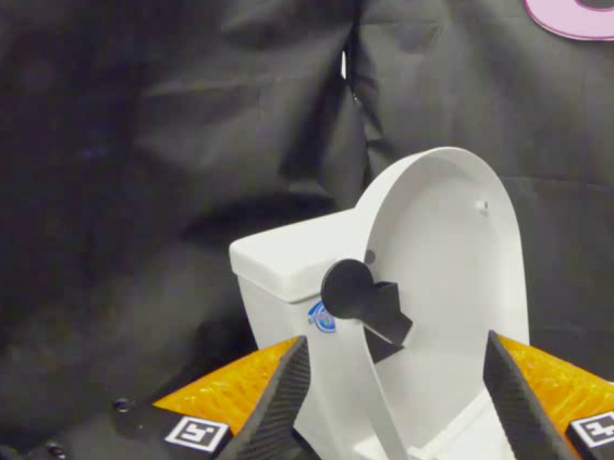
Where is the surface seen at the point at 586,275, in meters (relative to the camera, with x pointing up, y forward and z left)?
(-0.106, 0.483, -0.479)

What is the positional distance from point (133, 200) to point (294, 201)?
0.758 ft

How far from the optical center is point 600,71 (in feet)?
1.256

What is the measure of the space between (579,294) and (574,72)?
464mm

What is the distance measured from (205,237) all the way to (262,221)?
0.089m

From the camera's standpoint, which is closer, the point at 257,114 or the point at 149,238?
the point at 149,238

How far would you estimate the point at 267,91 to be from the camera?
18.63 inches

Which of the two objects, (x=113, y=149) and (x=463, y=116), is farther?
(x=463, y=116)

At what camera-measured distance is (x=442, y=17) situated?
1.787 ft

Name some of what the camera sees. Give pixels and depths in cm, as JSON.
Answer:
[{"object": "small square black-and-white tag", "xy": [197, 433], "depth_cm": 7.4}]

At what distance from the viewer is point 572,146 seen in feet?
1.490

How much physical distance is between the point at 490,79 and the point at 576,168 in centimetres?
24.0

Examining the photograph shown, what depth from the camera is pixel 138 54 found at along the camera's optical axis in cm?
34.3

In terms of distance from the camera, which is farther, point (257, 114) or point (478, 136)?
point (478, 136)

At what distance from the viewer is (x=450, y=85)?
56.9 cm

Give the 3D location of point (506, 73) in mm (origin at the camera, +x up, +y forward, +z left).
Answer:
(320, 497, -336)

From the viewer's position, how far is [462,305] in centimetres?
38.5

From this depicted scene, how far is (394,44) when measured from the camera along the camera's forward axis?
2.015 feet
